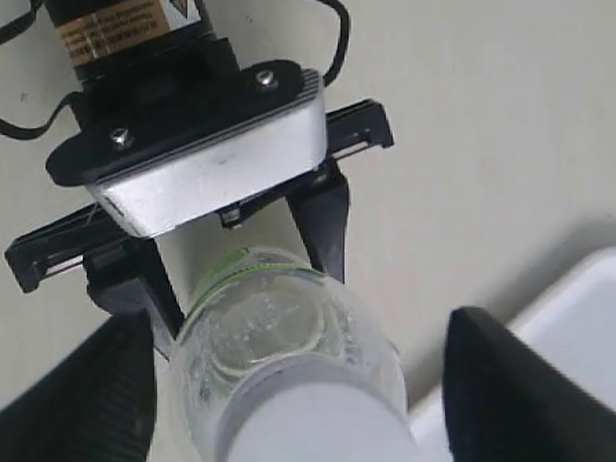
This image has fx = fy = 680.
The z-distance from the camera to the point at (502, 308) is 15.0 inches.
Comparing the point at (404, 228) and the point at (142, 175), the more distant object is the point at (404, 228).
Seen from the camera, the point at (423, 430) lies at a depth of 14.7 inches.
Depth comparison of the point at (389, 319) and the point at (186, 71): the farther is the point at (389, 319).
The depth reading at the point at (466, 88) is 14.7 inches.
